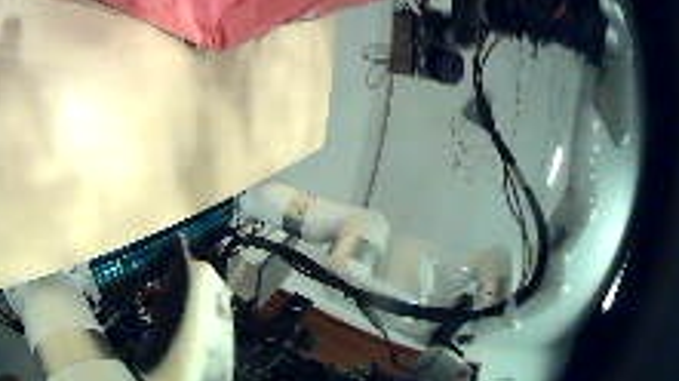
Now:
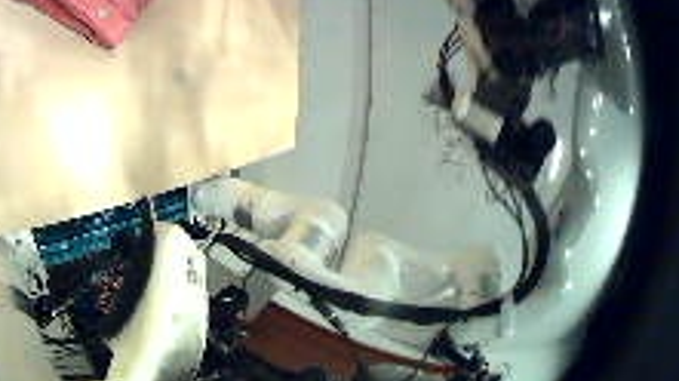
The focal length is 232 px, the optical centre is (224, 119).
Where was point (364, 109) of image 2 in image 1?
[383, 108]
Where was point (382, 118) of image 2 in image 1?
[400, 118]
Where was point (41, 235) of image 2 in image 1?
[95, 262]
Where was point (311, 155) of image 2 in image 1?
[333, 154]
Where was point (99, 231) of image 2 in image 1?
[150, 246]
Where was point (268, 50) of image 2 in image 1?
[311, 54]
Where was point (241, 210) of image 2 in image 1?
[289, 218]
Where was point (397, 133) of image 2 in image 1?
[414, 134]
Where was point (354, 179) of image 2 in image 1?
[369, 175]
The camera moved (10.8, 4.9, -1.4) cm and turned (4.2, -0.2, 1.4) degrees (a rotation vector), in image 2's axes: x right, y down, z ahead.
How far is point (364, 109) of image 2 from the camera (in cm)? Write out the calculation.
Same point in image 1: (383, 108)
Lens distortion: too large to triangulate
Estimated depth ≈ 98.8 cm
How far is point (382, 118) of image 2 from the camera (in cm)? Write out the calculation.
Same point in image 1: (400, 118)
Lens distortion: too large to triangulate
Estimated depth ≈ 93.6 cm
